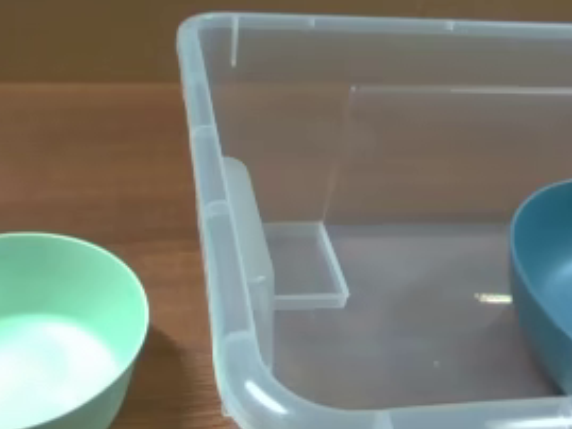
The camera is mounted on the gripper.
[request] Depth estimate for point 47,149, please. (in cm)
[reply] Roughly 49.3 cm
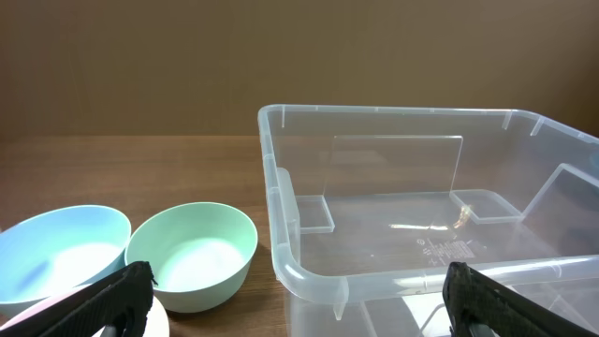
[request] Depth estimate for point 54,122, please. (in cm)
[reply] Roughly 54.9 cm
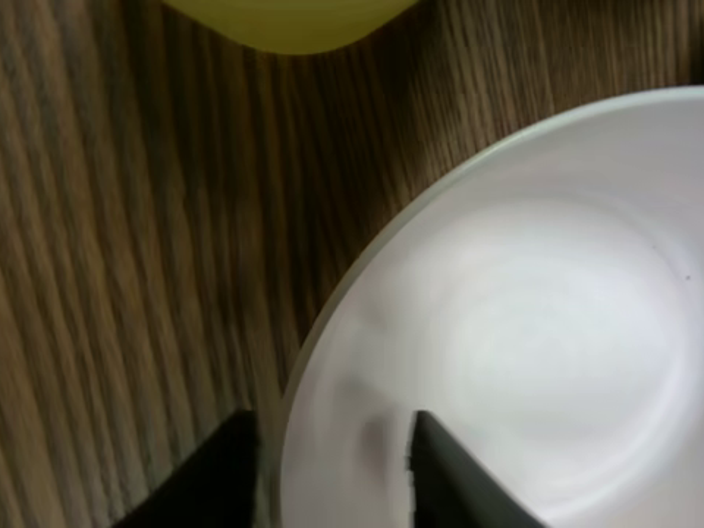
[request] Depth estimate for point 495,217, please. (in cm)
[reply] Roughly 11.1 cm
